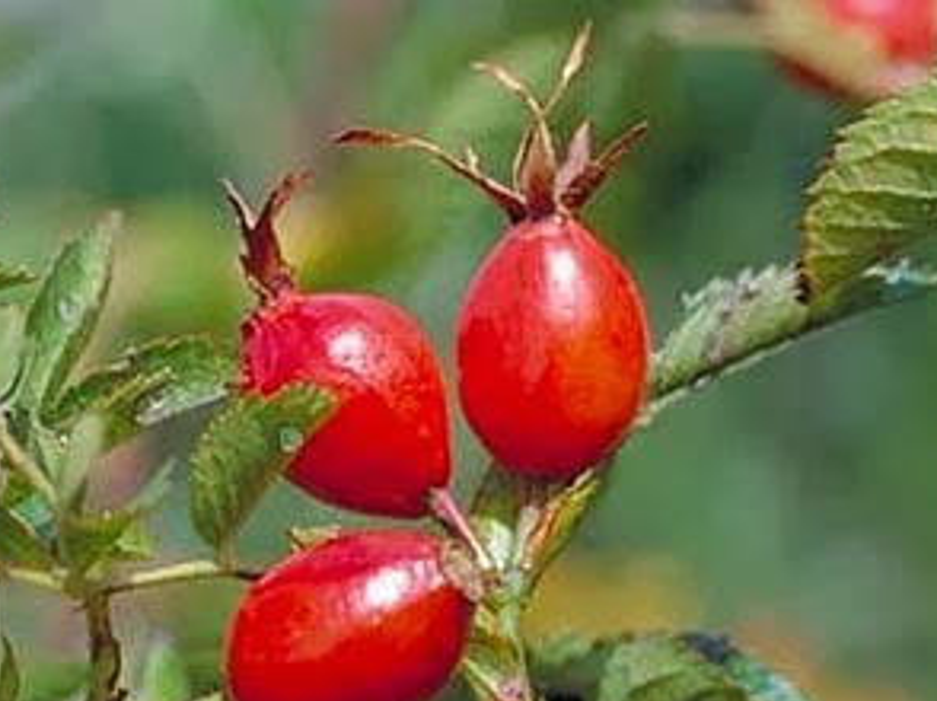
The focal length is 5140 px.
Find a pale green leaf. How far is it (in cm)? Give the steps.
Location: (250, 457)
Edge pixels: (192, 527), (304, 383)
Apparent size = sqrt((304 - 192)**2 + (527 - 383)**2) = 182 px
True size ~ 1.2 cm
Depth = focal length * true size / apparent size = 5140 * 1.2 / 182 = 33.9 cm
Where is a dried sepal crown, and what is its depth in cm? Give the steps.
Location: (533, 151)
Edge pixels: (336, 141), (642, 135)
Apparent size = sqrt((642 - 336)**2 + (141 - 135)**2) = 306 px
True size ~ 2.1 cm
Depth = focal length * true size / apparent size = 5140 * 2.1 / 306 = 35.3 cm
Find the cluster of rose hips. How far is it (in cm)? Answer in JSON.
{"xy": [393, 438], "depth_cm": 33.9}
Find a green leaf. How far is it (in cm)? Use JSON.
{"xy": [626, 696], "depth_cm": 38.1}
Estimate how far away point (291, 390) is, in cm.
32.7
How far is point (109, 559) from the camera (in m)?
0.331
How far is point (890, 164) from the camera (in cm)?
36.7
